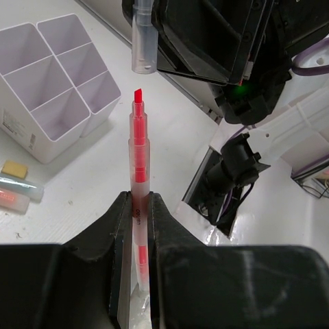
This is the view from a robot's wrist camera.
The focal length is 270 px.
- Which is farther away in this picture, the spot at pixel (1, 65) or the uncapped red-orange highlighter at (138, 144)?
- The spot at pixel (1, 65).
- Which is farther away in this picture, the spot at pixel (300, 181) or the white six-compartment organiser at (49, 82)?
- The spot at pixel (300, 181).
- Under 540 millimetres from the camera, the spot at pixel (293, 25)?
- Yes.
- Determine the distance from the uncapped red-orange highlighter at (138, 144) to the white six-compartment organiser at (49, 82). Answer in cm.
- 38.0 centimetres.
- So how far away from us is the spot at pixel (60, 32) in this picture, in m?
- 0.450 metres.
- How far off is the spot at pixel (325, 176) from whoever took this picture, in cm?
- 87.3 centimetres.
